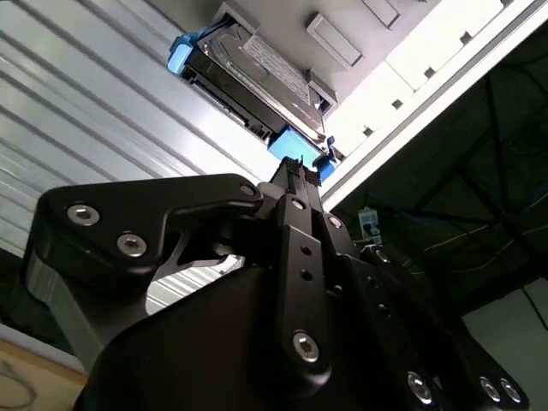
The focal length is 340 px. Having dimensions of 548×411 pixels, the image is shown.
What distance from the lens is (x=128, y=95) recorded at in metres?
0.353

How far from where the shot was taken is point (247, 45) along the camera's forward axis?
0.781 ft

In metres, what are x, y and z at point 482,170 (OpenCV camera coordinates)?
(0.768, -0.121, 1.230)

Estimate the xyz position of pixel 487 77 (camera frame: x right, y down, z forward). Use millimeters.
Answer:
(678, -399, 1058)

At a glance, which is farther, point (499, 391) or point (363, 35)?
point (363, 35)

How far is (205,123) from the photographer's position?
1.200 ft

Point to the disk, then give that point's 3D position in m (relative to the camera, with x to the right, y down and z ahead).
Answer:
(248, 73), at (-0.014, -0.076, 0.198)

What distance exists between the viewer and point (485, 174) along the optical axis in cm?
123.5

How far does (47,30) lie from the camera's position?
0.322 metres

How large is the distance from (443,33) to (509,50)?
64 millimetres

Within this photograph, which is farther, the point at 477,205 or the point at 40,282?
the point at 477,205

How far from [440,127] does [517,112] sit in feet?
0.824

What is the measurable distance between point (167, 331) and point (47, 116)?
1.317 ft

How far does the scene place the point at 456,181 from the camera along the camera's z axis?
1.244 metres

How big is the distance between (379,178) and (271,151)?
1.138 m

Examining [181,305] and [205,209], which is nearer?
[181,305]

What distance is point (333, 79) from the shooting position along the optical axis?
325mm

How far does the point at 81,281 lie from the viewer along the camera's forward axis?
0.227 ft
